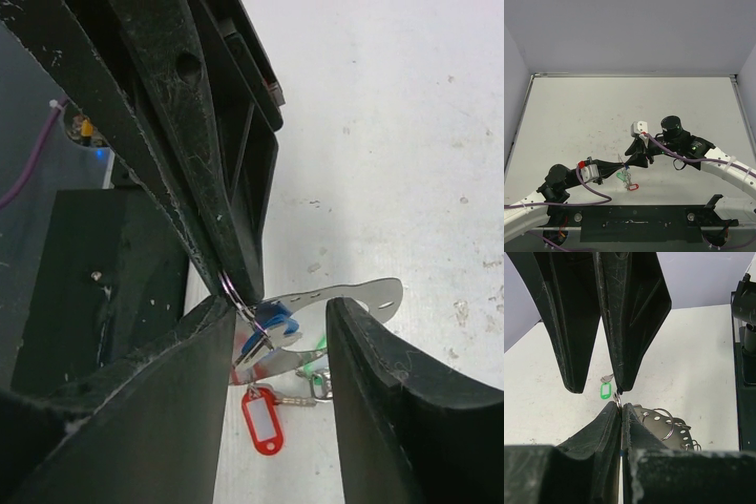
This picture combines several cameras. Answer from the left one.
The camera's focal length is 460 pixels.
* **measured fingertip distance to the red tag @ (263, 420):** 222 millimetres.
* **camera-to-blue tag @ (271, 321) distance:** 171 millimetres.
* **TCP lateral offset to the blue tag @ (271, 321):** 3 millimetres to the left.
